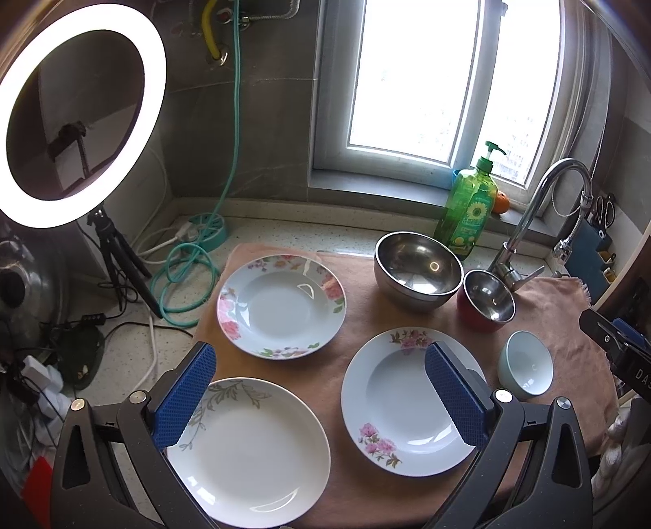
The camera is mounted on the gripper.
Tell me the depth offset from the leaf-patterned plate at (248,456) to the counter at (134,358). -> Approximately 88 mm.
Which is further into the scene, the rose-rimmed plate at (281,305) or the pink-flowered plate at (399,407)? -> The rose-rimmed plate.
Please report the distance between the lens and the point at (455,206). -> Approximately 461 mm.
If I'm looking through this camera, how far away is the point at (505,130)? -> Approximately 506 mm.
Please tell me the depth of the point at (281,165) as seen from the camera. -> Approximately 497 mm.
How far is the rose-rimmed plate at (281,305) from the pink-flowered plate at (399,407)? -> Approximately 219 mm.
